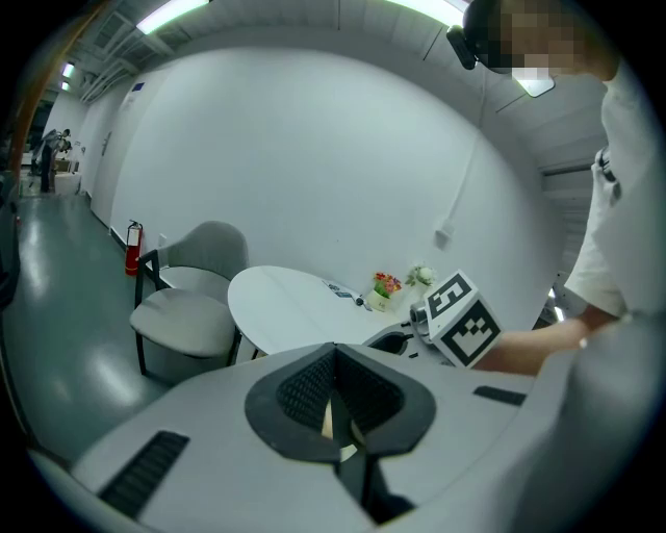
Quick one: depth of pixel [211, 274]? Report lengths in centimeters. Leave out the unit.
84.5
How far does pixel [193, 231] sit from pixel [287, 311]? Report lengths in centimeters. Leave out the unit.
68.5
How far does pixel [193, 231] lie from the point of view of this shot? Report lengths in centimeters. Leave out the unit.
63.5
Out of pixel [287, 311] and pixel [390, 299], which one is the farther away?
pixel [390, 299]
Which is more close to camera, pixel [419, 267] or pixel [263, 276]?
pixel [263, 276]
